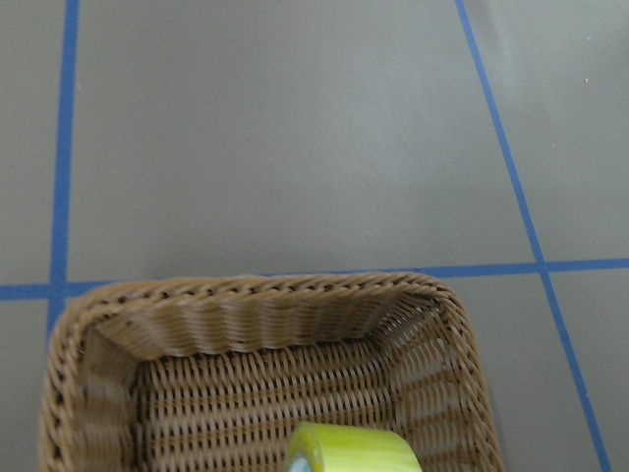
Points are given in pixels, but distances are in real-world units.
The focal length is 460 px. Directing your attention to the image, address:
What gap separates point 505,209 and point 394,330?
0.20 m

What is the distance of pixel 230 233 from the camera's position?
1.141 ft

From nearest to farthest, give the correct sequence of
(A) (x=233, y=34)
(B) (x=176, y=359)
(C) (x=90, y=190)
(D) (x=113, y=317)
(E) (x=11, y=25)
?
(D) (x=113, y=317) → (B) (x=176, y=359) → (C) (x=90, y=190) → (E) (x=11, y=25) → (A) (x=233, y=34)

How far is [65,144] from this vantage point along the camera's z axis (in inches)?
13.19

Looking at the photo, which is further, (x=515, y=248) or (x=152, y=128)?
(x=515, y=248)

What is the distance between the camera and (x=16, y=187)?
0.31 m

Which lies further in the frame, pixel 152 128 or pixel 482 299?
pixel 482 299

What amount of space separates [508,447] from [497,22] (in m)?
0.47

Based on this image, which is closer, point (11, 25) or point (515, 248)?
point (11, 25)

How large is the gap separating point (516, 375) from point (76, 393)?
1.064ft

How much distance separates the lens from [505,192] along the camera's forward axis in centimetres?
44.8

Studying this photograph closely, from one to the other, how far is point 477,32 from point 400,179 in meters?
0.24

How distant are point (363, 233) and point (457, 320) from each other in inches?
4.54

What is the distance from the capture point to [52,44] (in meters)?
0.36

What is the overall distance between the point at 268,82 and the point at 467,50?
0.24m

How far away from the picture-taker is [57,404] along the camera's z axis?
0.22m

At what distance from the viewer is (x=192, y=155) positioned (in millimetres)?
362

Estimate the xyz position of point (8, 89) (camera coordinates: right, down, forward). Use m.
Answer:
(-0.227, -0.110, 0.336)

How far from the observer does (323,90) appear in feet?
1.40

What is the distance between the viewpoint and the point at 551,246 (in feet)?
1.44

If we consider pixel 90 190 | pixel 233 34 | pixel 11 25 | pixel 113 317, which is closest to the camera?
pixel 113 317

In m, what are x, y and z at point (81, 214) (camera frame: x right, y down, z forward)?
(-0.164, -0.016, 0.320)

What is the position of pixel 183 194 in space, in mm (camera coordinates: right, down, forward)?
(-100, -33, 348)
